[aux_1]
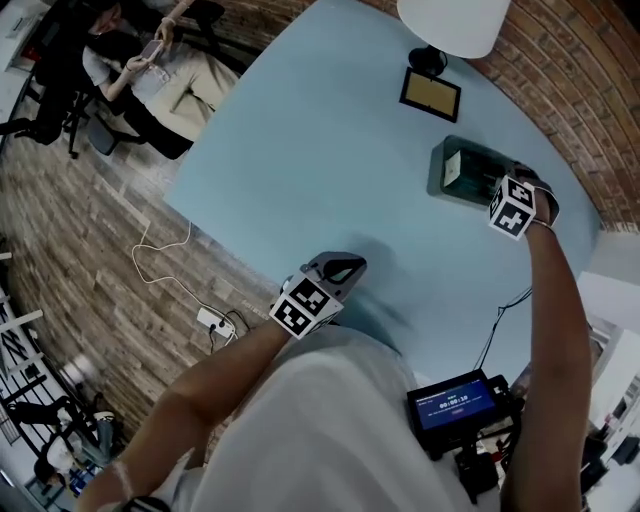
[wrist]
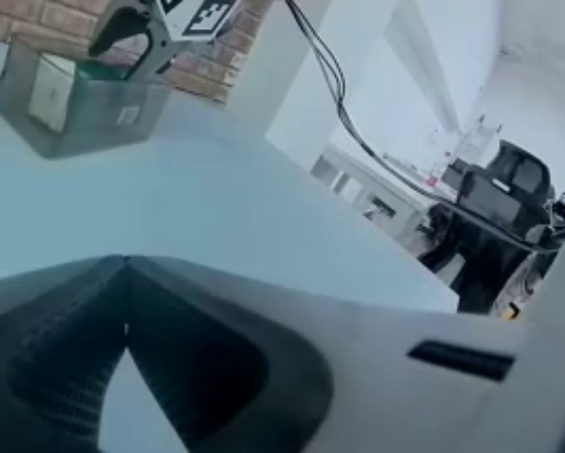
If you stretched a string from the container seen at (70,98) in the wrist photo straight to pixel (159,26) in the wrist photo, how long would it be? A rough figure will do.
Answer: 13 centimeters
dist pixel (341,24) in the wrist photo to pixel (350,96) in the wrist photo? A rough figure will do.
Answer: 33 centimeters
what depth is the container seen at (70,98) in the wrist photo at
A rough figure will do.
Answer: 23 centimeters
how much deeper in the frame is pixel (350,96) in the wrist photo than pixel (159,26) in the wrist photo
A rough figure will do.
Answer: 90 centimeters
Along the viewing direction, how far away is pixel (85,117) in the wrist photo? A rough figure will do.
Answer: 26 centimeters
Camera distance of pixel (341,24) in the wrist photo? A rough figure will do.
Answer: 89 centimeters
